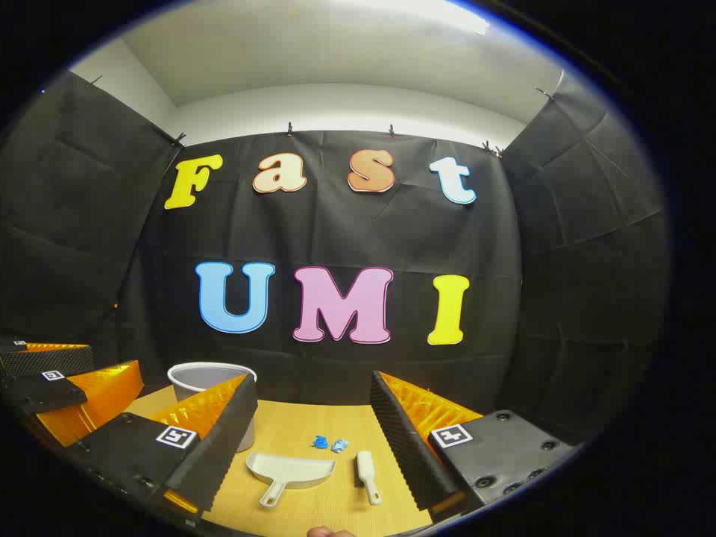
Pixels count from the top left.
[INFO] straight-line distance the surface at (112, 327) to the surface at (222, 323): 0.53 m.
[INFO] Euclidean the surface at (353, 205)–the surface at (487, 313): 0.76 m.
[INFO] the surface at (353, 205) distance from viewpoint: 0.91 m.
[INFO] the surface at (168, 234)–the surface at (375, 237) distance: 0.89 m.
[INFO] viewer distance to the surface at (222, 323): 0.80 m.
[INFO] deeper object, the surface at (487, 313) vs the surface at (301, 436): The surface at (487, 313).
[INFO] the surface at (112, 327) depth from viewpoint: 0.55 m.
